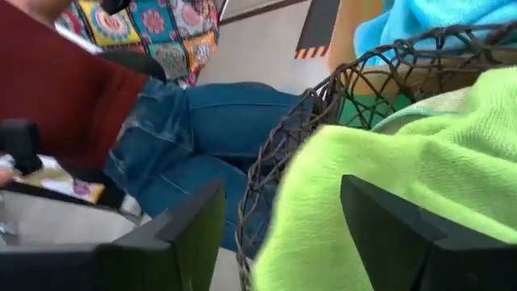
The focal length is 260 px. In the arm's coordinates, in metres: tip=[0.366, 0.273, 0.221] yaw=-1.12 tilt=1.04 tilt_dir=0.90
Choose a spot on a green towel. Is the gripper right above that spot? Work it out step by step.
Green towel: at (444, 165)
Where the gripper would land: (314, 206)
Offset right in the picture ≈ 0.060 m
Offset up in the picture ≈ 0.021 m
Picture right, in the arm's axes = (cos(yaw), sin(yaw)) = (cos(-1.12), sin(-1.12)) = (0.436, -0.900)
Picture up, in the arm's axes = (-sin(yaw), cos(yaw)) = (0.900, 0.436)
Move = offset right * picture right + offset up * picture up = 0.060 * (0.436, -0.900) + 0.021 * (0.900, 0.436) = (0.045, -0.045) m
Target = tip + move = (0.366, 0.273) + (0.045, -0.045) = (0.411, 0.228) m
Length of the move = sqrt(0.045^2 + (-0.045)^2) = 0.064 m
Lined up (within 0.02 m)? 0.064 >= 0.02, so no
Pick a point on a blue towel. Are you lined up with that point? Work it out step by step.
Blue towel: at (414, 15)
Where the gripper would land: (314, 206)
Offset right in the picture ≈ 0.083 m
Offset up in the picture ≈ 0.186 m
Picture right, in the arm's axes = (cos(yaw), sin(yaw)) = (cos(-1.12), sin(-1.12)) = (0.436, -0.900)
Picture up, in the arm's axes = (-sin(yaw), cos(yaw)) = (0.900, 0.436)
Move = offset right * picture right + offset up * picture up = 0.083 * (0.436, -0.900) + 0.186 * (0.900, 0.436) = (0.204, 0.006) m
Target = tip + move = (0.366, 0.273) + (0.204, 0.006) = (0.570, 0.279) m
Length of the move = sqrt(0.204^2 + 0.006^2) = 0.204 m
Lined up (within 0.02 m)? 0.204 >= 0.02, so no
